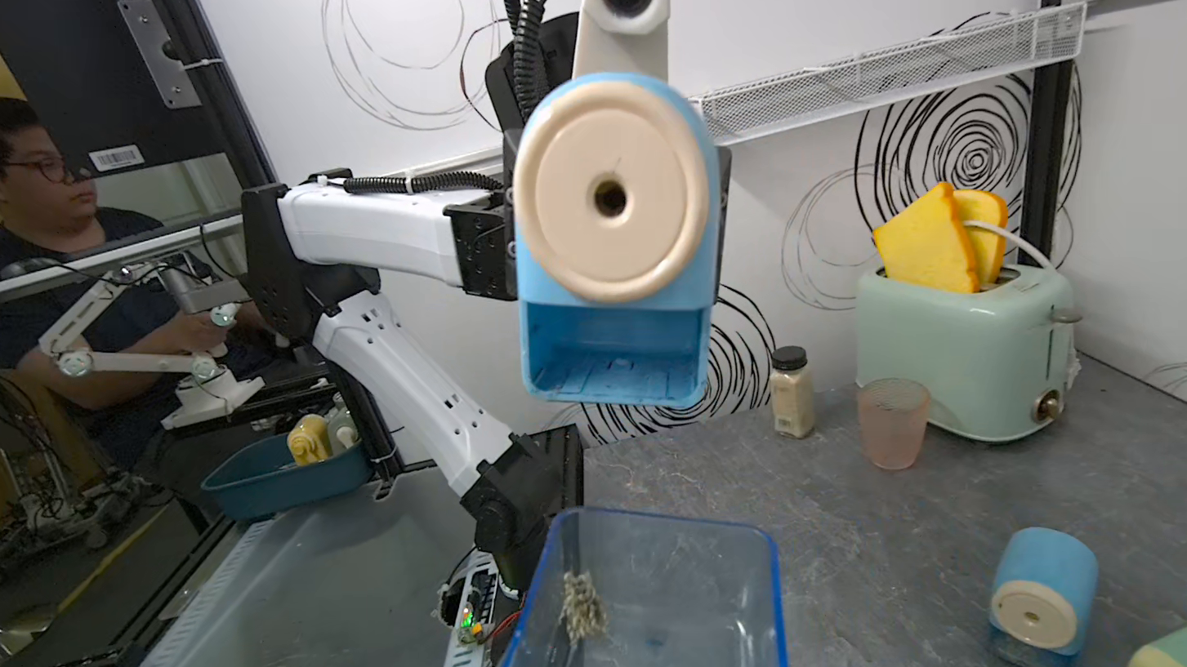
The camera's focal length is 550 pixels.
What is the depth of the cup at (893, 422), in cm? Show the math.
Actual span ~ 9.8 cm
Edge pixels: (893, 379), (893, 469)
Span in the image = 469 - 379 = 90 px
Distance = focal length * actual span / span in the image = 550 * 9.8 / 90 = 59.9 cm
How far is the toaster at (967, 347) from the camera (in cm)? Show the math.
Actual span ~ 15.3 cm
Edge pixels: (966, 294), (971, 438)
Span in the image = sqrt((971 - 966)**2 + (438 - 294)**2) = 144 px
Distance = focal length * actual span / span in the image = 550 * 15.3 / 144 = 58.4 cm
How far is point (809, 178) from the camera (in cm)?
76.1
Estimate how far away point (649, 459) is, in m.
0.756
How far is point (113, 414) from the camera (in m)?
1.337
